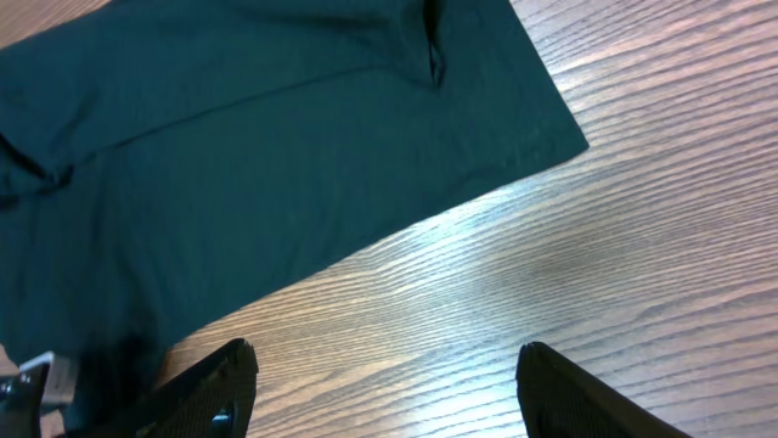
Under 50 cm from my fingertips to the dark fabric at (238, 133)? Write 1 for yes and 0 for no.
1
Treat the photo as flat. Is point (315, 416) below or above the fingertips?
below
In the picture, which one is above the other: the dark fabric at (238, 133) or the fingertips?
the dark fabric at (238, 133)
